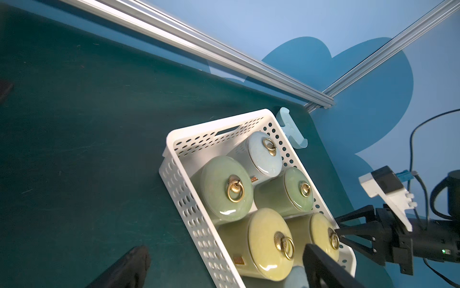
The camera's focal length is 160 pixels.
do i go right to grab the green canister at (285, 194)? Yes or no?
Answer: Yes.
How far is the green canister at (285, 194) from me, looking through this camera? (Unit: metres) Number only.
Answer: 0.256
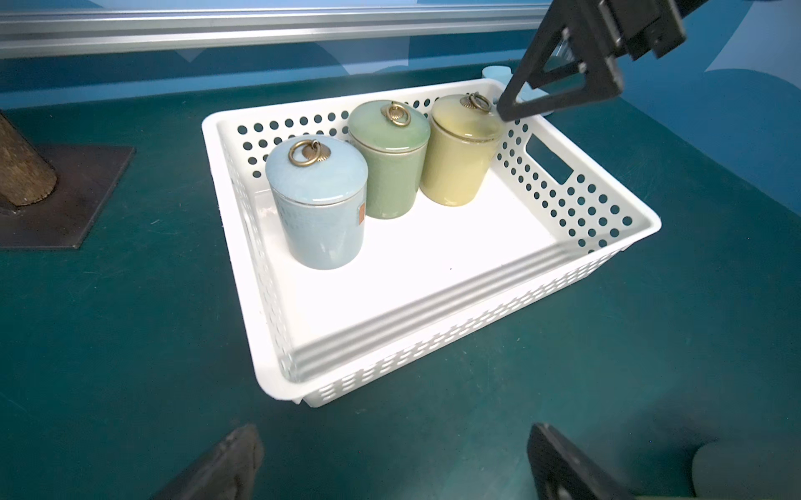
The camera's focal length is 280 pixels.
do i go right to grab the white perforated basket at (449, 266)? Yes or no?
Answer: Yes.
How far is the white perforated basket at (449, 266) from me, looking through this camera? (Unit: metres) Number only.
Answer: 0.285
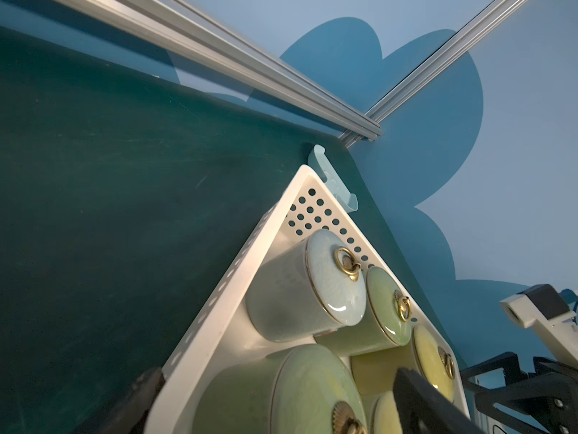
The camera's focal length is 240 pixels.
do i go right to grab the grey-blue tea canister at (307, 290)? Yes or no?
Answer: Yes.
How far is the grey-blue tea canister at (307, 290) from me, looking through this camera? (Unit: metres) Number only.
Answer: 0.178
